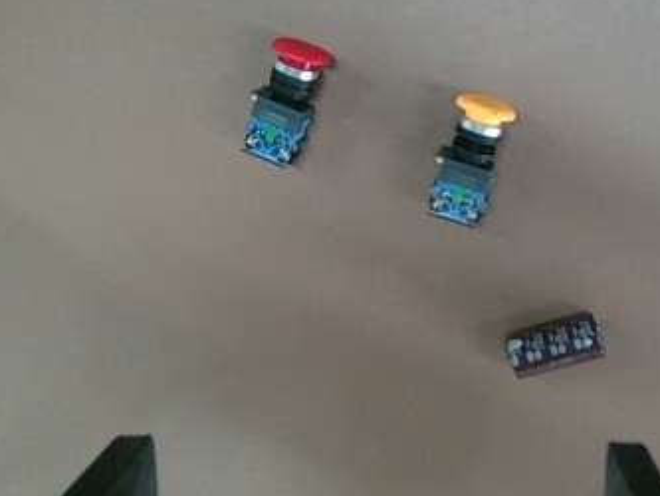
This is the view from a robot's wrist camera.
1. If you traced a finger across the picture starting from its right side, would it hit the small dark block at (563, 342) after the red-capped button at (300, 54)?
[A] yes
[B] no
[B] no
2. Moving a pointer leftward across the image, is the red-capped button at (300, 54) reached after the small dark block at (563, 342)?
[A] yes
[B] no
[A] yes
